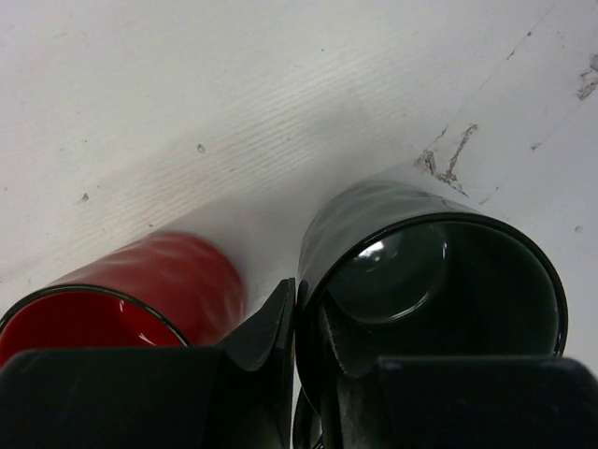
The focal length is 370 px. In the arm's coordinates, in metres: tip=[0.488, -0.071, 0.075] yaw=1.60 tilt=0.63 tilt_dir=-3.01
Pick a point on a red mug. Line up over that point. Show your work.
Red mug: pixel (166, 290)
Where the gripper would land: (303, 274)
Gap right in the picture ≈ -0.053 m
Gap up in the picture ≈ -0.003 m
Picture right, in the arm's axes = (cos(yaw), sin(yaw)) = (cos(1.60), sin(1.60)) = (-0.029, 1.000)
Picture up, in the arm's axes = (-sin(yaw), cos(yaw)) = (-1.000, -0.029)
Move = gap right × picture right + gap up × picture up = -0.053 × (-0.029, 1.000) + (-0.003) × (-1.000, -0.029) = (0.005, -0.053) m
Target = tip + move = (0.488, -0.071) + (0.005, -0.053) = (0.493, -0.124) m
Length of the move = √(0.005² + (-0.053)²) = 0.053 m
Lined up to begin with (within 0.02 m)? 0.053 ≥ 0.02, so no
